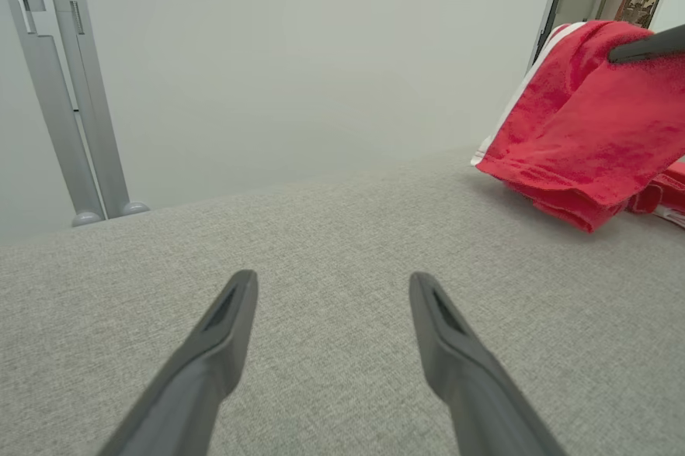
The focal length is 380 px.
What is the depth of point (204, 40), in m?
0.524
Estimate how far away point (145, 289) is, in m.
0.210
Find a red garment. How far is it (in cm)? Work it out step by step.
Location: (603, 121)
Endpoints: (553, 215), (651, 60)
Span in pixels = √((651 - 553)² + (215 - 60)²) = 183 px
Real span ≈ 13.0 cm
Depth = focal length · real span / span in pixels = 380 · 13.0 / 183 = 27.0 cm
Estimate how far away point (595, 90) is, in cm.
28.6
